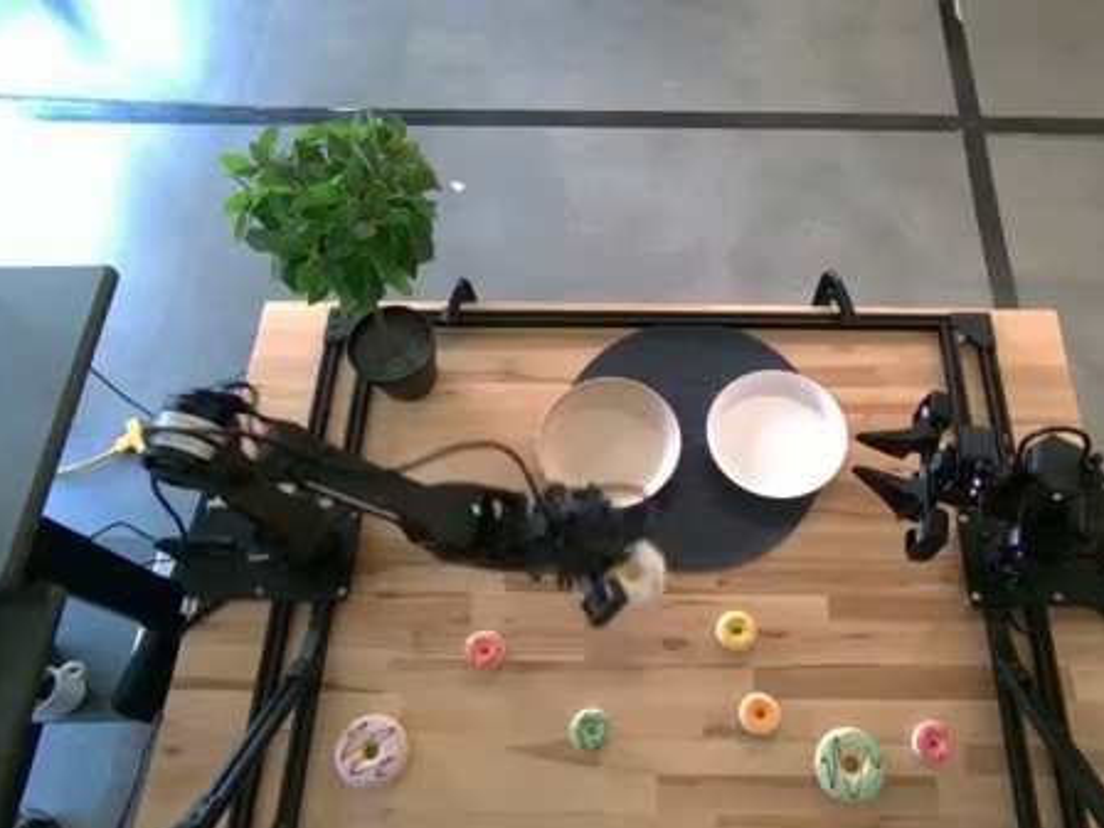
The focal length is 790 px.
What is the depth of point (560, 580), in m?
0.895
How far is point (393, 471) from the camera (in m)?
0.739
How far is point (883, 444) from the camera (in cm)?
87.7
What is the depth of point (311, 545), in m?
0.921
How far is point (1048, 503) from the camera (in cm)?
81.1
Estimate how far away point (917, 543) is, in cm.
81.7
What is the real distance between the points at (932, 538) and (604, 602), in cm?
34.8
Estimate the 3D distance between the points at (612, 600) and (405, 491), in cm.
25.0
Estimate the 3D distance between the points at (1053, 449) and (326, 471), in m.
0.695
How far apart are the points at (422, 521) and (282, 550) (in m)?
0.255
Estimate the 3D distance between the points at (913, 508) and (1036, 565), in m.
0.208
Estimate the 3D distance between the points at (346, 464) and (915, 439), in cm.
58.9
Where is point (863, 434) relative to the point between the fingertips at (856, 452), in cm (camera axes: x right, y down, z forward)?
1.0, -1.9, 0.5
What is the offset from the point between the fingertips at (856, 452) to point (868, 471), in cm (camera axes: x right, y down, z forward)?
0.8, 2.1, -1.8
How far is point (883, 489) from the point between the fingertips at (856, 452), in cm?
4.9
